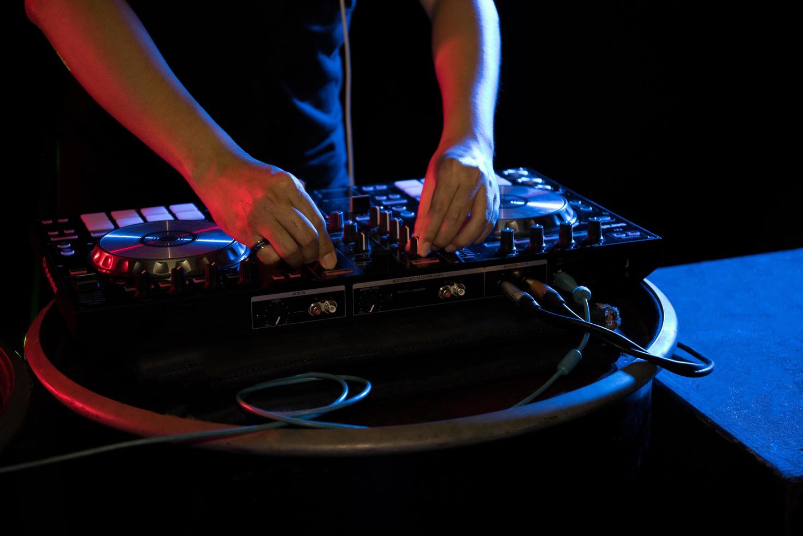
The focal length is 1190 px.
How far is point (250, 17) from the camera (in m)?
1.44
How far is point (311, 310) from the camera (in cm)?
108.6
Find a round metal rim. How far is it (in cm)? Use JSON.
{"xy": [357, 438], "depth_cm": 93.7}
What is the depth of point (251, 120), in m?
1.50
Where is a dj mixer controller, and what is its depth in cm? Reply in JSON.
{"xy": [364, 279], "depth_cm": 109.3}
